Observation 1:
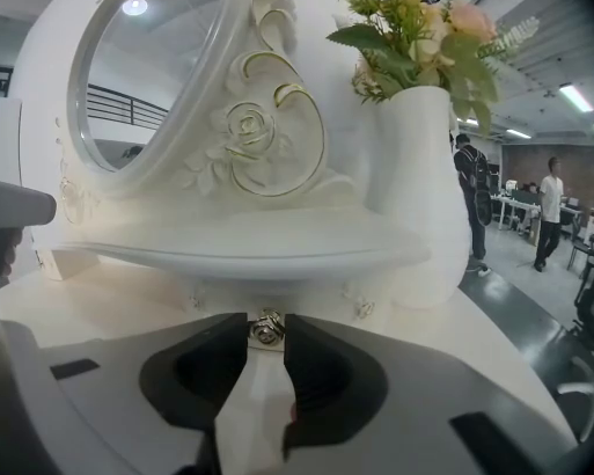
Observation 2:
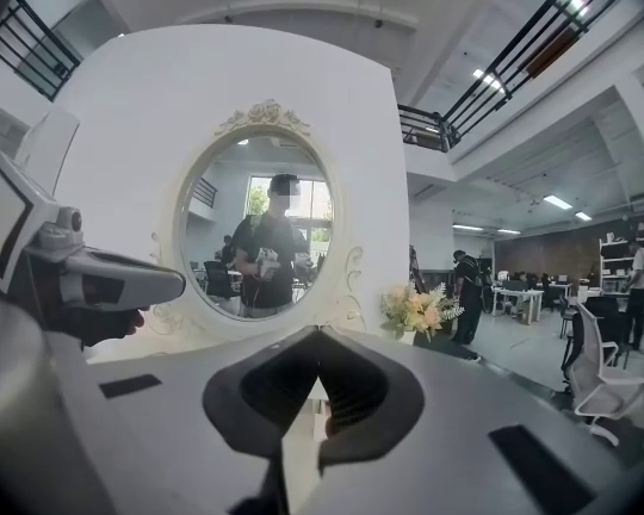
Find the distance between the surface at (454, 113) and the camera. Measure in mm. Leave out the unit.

2254

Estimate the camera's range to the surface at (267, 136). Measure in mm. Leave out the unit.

468

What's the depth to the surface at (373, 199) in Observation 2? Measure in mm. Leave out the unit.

501

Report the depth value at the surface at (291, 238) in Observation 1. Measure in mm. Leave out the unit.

106

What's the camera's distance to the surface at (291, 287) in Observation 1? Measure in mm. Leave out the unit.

106

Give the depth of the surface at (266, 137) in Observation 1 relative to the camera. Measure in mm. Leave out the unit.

164

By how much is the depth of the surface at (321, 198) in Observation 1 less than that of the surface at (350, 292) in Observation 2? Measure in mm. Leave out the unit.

261

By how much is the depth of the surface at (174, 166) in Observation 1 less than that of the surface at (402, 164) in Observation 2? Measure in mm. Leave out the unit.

341

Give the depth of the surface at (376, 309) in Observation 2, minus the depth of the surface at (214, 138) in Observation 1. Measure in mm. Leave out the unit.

312

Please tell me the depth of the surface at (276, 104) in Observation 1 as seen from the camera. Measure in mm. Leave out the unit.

167

